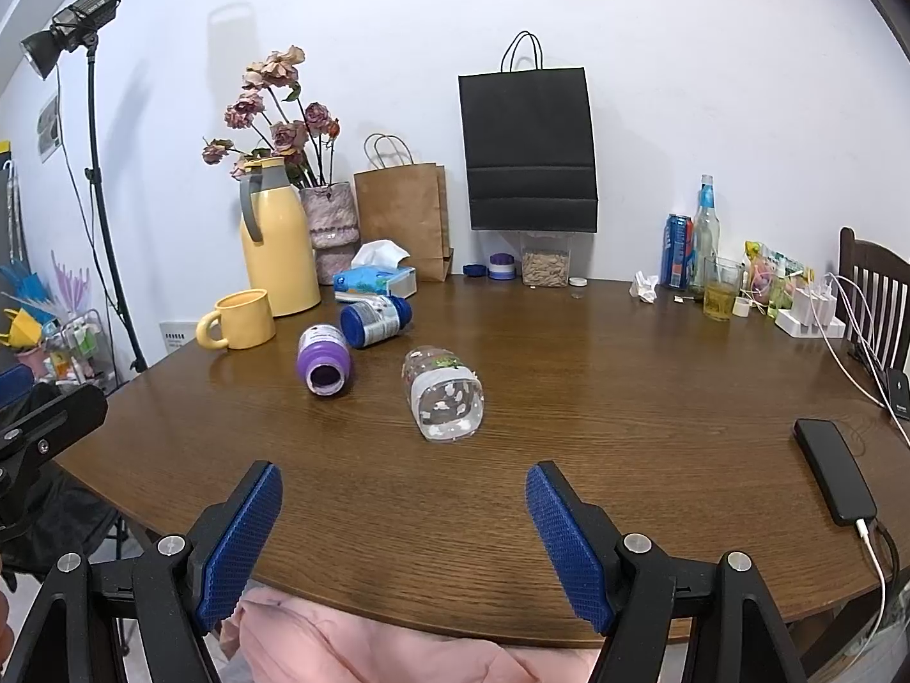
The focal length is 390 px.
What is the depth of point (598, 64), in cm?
58.3
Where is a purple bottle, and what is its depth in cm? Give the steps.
Pixel: (323, 353)
Endpoints: (296, 360), (351, 360)
Span in the image = 351 − 296 = 55 px
Real span ≈ 6.2 cm
Distance = focal length × real span ÷ span in the image = 390 × 6.2 ÷ 55 = 44.0 cm
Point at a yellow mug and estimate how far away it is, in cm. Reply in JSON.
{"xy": [245, 315], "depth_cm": 59.3}
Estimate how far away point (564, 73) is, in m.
0.530
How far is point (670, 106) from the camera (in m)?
0.566
